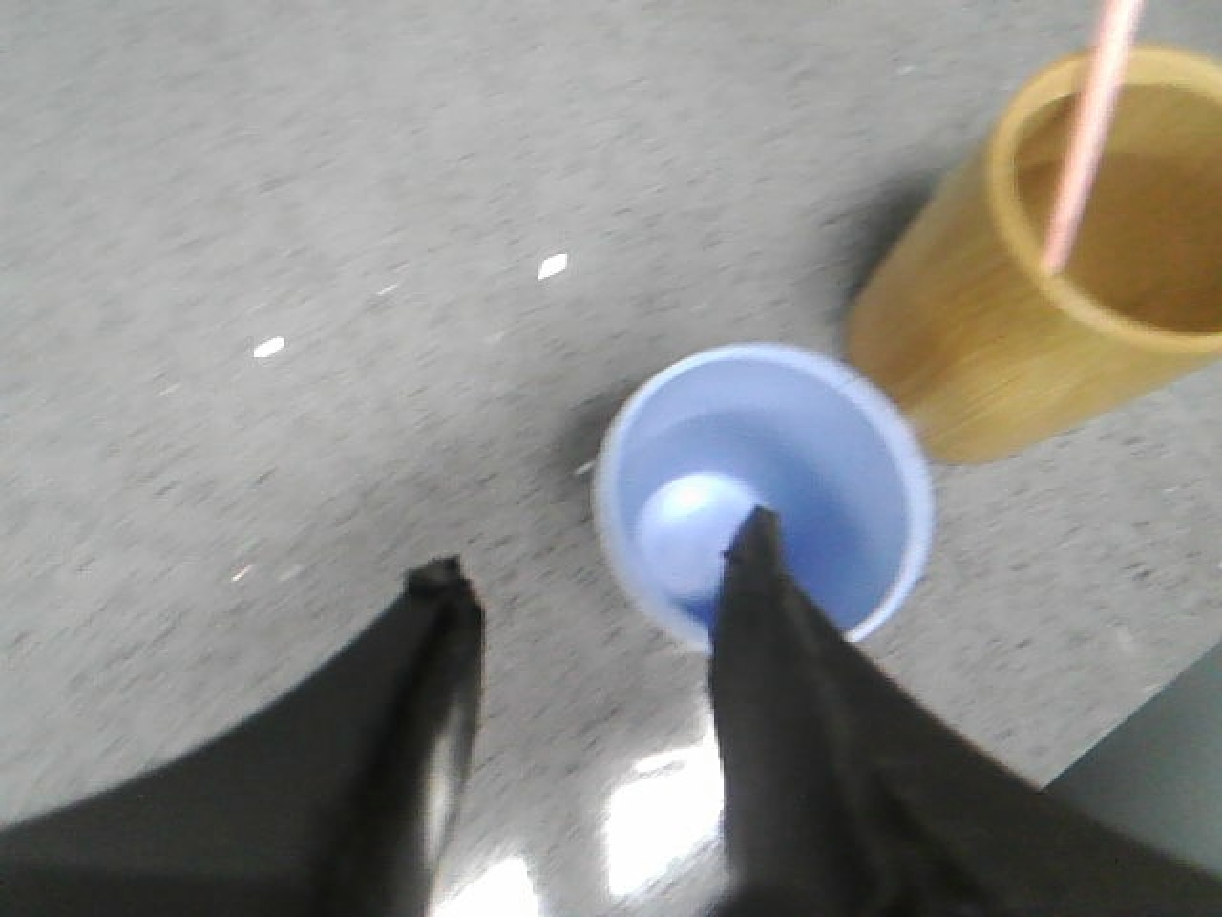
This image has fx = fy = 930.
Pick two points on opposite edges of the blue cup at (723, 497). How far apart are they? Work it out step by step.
Real span ~ 8.3 cm
Edges: (595, 507), (928, 482)
Span in the image = sqrt((928 - 595)**2 + (507 - 482)**2) = 334 px
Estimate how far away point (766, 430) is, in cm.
27.5
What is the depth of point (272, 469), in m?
0.326
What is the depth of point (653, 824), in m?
0.302
